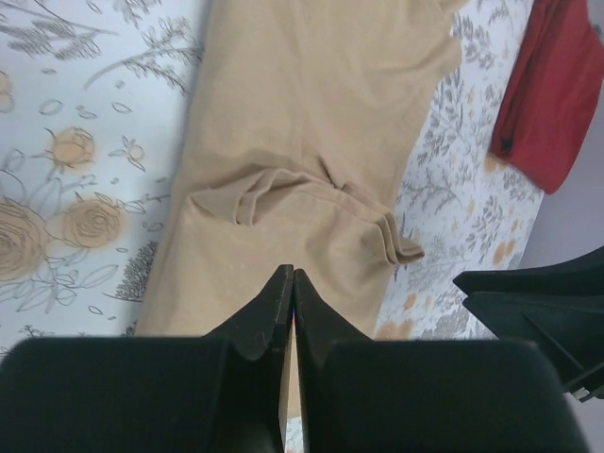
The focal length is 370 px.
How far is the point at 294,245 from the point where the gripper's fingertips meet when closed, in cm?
12.0

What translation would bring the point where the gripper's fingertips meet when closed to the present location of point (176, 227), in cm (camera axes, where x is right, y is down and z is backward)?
(-6.3, -1.9, -5.4)

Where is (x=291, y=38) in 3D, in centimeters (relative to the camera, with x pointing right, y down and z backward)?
(-0.2, -12.0, -23.0)

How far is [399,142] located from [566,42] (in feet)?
0.97

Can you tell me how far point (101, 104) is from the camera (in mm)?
181

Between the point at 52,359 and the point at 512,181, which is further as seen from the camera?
the point at 512,181

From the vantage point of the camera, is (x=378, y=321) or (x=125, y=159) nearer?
(x=125, y=159)

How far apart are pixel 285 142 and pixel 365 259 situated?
0.13m

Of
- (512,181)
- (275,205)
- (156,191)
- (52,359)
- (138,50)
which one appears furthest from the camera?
(512,181)

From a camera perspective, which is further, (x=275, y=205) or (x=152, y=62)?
(x=275, y=205)

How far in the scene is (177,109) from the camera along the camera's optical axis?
205 mm

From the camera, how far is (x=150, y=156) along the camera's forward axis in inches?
7.99

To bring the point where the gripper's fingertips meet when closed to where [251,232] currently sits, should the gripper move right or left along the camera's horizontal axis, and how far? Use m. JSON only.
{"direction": "left", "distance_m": 0.026}

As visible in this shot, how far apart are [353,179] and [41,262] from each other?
0.21 meters

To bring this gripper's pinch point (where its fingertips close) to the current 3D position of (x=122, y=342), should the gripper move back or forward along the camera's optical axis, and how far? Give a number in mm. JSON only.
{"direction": "back", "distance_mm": 116}

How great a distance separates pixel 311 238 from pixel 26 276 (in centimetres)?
17.5

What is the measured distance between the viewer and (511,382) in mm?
31

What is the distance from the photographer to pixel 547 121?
0.46 meters

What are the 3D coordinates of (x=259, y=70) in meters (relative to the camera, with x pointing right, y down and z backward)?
(-0.021, -0.094, -0.218)

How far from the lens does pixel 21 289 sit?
18.1cm

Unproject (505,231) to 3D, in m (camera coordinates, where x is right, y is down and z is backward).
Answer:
(0.325, 0.003, -0.566)

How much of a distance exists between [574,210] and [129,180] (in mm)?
713

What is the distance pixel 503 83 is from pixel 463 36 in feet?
0.37

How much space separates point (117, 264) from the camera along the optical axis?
0.21m

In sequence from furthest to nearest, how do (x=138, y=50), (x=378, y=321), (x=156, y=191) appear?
(x=378, y=321), (x=156, y=191), (x=138, y=50)

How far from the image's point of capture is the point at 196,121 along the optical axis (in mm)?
204

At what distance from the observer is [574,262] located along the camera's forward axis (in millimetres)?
273
